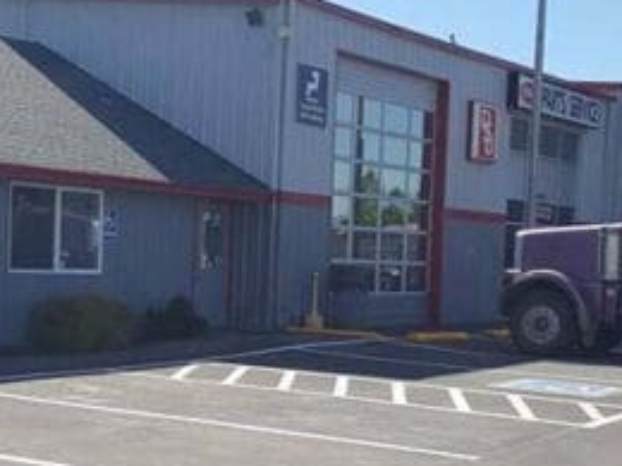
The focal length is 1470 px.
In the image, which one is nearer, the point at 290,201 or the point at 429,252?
the point at 290,201

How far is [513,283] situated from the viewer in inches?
914

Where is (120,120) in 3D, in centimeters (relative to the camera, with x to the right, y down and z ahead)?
(-314, -185, 2455)

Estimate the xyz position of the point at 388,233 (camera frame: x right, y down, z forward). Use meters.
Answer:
(1.52, 0.00, 28.61)

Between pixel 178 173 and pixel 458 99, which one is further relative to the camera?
pixel 458 99

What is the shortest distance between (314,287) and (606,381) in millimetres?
7918

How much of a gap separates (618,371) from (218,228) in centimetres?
756

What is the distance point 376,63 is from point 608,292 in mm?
7440

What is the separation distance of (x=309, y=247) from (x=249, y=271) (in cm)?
141

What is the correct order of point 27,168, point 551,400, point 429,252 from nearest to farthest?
point 551,400 < point 27,168 < point 429,252

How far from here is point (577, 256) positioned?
74.7 ft

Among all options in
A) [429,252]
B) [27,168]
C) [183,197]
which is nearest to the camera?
[27,168]

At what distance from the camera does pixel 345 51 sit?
87.2ft

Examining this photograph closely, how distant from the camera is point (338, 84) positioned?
88.3 feet

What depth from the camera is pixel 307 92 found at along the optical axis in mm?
25495

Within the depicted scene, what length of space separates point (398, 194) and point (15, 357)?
11.6m

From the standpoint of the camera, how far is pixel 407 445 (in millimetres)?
12256

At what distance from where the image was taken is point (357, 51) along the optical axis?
26.9m

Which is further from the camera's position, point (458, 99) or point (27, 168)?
point (458, 99)

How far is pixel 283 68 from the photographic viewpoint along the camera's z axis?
2493 centimetres

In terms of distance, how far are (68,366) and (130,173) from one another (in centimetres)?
422

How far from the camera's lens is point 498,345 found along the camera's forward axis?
24499mm

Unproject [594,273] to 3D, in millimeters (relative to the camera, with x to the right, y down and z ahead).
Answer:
(4373, 625, 22524)
